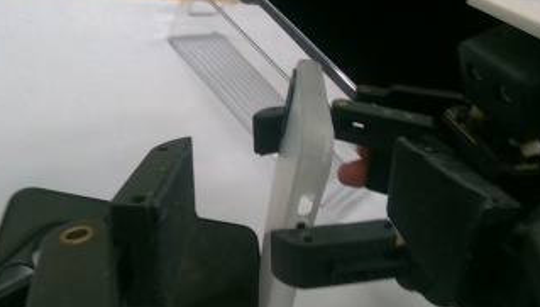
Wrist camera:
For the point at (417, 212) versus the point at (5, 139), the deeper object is the point at (5, 139).
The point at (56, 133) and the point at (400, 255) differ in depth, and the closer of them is the point at (400, 255).
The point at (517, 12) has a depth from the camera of 13.8 centimeters.
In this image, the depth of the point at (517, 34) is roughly 14.7 centimeters.
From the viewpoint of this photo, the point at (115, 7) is 39.1 centimeters away.
